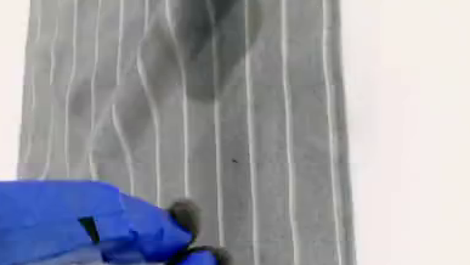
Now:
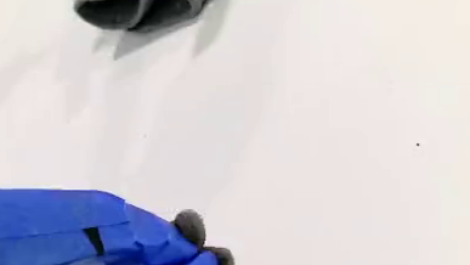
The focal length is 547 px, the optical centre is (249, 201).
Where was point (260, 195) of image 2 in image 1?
[423, 220]
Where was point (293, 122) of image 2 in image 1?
[445, 159]
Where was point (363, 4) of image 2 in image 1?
out of view
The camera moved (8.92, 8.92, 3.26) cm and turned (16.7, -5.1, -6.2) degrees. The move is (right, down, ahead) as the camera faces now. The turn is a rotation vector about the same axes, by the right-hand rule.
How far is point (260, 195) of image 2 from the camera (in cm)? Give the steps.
Same point in image 1: (423, 220)
Lens distortion: small
Corrected for the turn = (423, 220) rotated by (-16.7, 5.1, 6.2) degrees = (479, 413)
Parallax in x = 479 - 260 = 219 px
Pixels from centre = 479 - 249 = 230 px
Depth = (focal length * move right - pixels from centre * move ahead) / parallax = (547 * 8.92 - 230 * 3.26) / 219 = (4879.24 - 749.8) / 219 = 4129.44 / 219 = 18.9 cm
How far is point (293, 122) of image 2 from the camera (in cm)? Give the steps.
Same point in image 1: (445, 159)
Lens distortion: small
Corrected for the turn = (445, 159) rotated by (-16.7, 5.1, 6.2) degrees = (503, 348)
Parallax in y = 348 - 122 = 226 px
Pixels from centre = 348 - 201 = 147 px
Depth = (focal length * move down - pixels from centre * move ahead) / parallax = (547 * 8.92 - 147 * 3.26) / 226 = (4879.24 - 479.22) / 226 = 4400.02 / 226 = 19.5 cm
